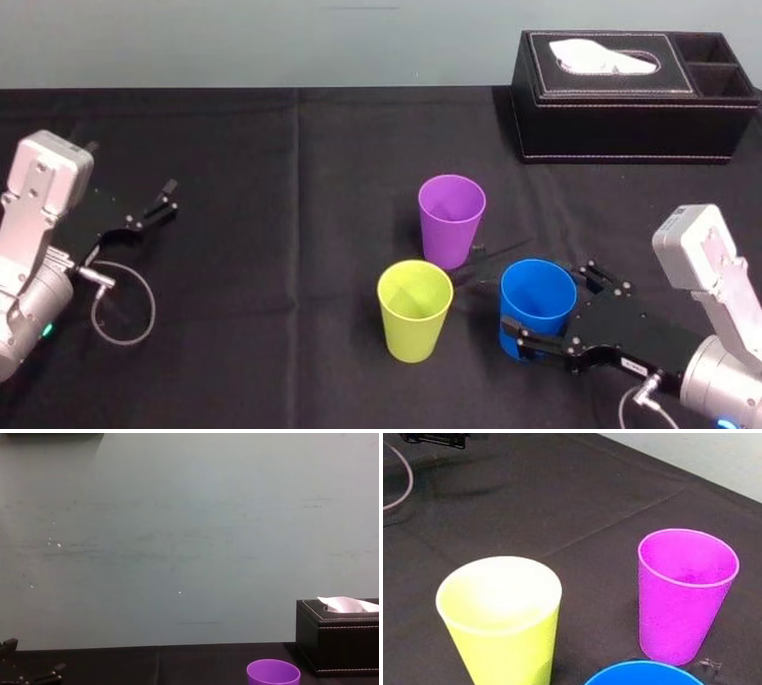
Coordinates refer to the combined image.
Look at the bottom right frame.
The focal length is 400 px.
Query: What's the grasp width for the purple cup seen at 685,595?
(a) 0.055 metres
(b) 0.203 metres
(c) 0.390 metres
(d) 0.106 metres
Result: a
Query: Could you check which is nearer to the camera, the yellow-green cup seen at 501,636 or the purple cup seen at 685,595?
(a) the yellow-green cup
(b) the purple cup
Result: a
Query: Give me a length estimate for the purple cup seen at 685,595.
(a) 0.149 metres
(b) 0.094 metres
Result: b
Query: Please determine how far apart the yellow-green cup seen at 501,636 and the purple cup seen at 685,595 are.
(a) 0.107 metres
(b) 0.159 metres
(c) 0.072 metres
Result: a
